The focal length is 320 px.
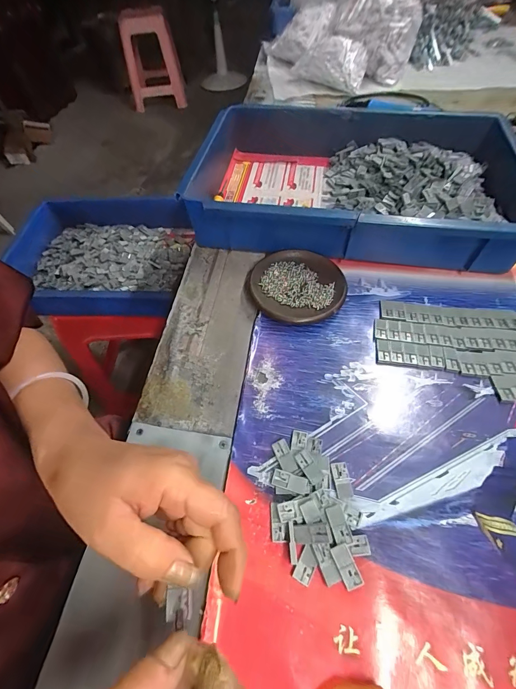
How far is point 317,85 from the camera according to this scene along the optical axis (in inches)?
29.48

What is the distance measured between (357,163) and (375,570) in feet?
1.761

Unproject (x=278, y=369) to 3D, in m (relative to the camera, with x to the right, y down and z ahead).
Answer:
(0.022, 0.027, 0.338)

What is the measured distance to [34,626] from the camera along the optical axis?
21.3 cm

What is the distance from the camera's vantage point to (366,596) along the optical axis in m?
0.231

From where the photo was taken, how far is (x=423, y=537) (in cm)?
25.2

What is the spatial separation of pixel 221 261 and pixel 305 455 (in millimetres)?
273

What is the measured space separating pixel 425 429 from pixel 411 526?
0.085m

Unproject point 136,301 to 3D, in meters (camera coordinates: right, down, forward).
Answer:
(-0.206, -0.073, 0.550)

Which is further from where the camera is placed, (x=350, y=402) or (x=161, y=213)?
(x=161, y=213)

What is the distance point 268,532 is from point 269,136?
0.620m

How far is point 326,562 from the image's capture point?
9.46 inches

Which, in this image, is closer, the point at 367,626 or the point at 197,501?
the point at 197,501

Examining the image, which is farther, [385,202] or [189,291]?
[385,202]

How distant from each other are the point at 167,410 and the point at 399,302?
29.0cm

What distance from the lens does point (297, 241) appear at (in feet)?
1.288

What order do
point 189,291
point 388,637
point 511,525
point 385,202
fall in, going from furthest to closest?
point 385,202 > point 189,291 > point 511,525 > point 388,637

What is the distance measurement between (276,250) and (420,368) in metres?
0.218

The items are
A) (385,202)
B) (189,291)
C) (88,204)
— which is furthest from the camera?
(88,204)

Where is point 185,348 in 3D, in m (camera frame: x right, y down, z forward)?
(-0.080, 0.004, 0.358)

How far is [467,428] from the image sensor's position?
0.300m

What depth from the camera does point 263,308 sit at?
36.4 centimetres

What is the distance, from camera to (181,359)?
0.350 m
